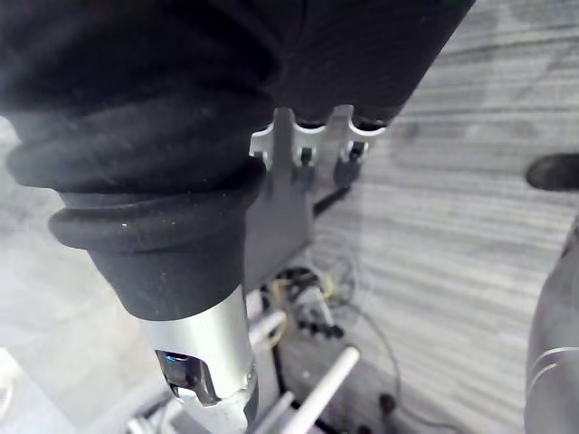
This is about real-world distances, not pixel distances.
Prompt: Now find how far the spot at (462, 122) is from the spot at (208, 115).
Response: 64.0 centimeters

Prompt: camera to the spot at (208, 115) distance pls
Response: 5.0 centimeters

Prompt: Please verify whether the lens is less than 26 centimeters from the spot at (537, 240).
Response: No

